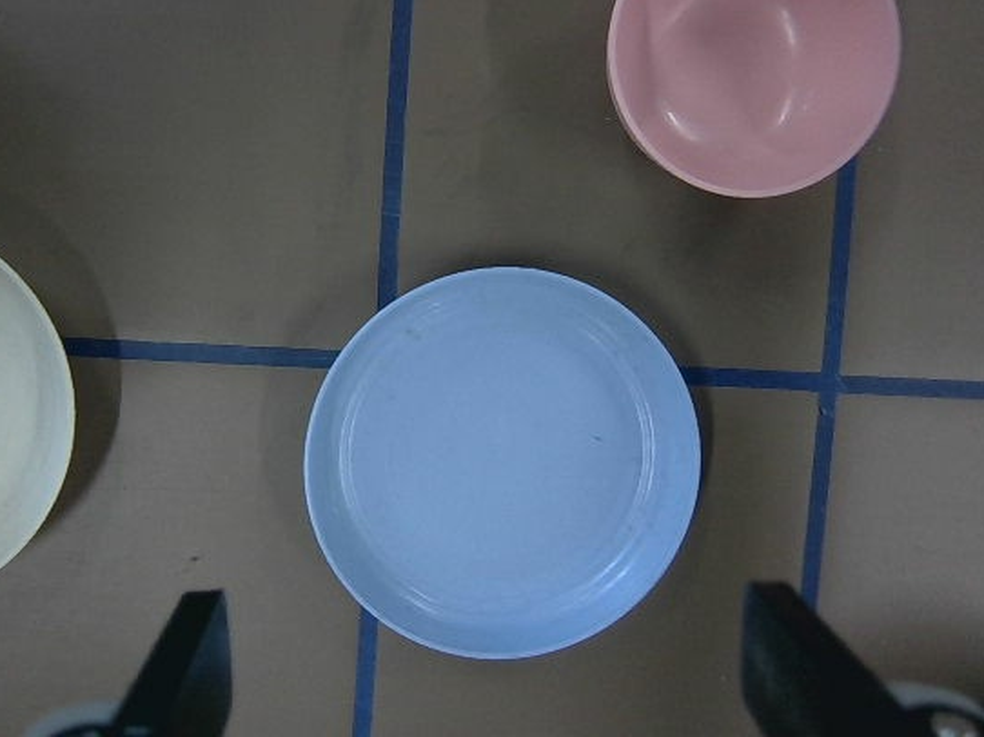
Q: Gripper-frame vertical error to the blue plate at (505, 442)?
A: down by 4.8cm
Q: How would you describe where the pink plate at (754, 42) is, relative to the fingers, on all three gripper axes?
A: right by 15.8cm, up by 15.8cm and forward by 28.8cm
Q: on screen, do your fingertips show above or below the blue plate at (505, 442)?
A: below
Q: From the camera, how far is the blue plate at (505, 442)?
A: 44.8cm
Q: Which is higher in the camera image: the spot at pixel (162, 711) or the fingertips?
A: the fingertips
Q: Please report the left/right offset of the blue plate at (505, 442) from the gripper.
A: right by 3.4cm
